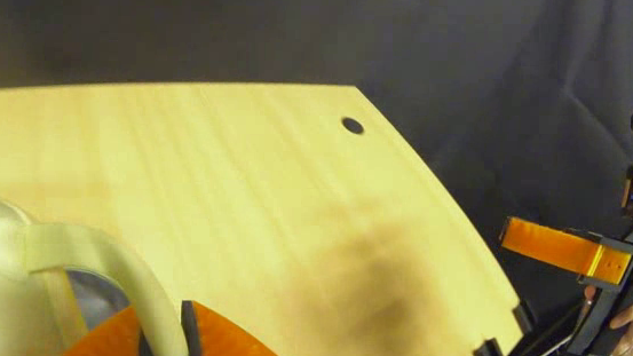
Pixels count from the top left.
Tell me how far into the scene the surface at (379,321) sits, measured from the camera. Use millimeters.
330 millimeters or so.
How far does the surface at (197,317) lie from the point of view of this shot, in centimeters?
Roughly 11.8 centimeters.
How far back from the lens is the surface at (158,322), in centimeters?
The surface at (158,322) sits about 9.9 centimeters away.
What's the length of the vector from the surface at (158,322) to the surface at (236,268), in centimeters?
Roughly 20.8 centimeters.
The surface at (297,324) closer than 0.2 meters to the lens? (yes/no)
No
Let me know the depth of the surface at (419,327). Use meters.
That's 0.341 meters.
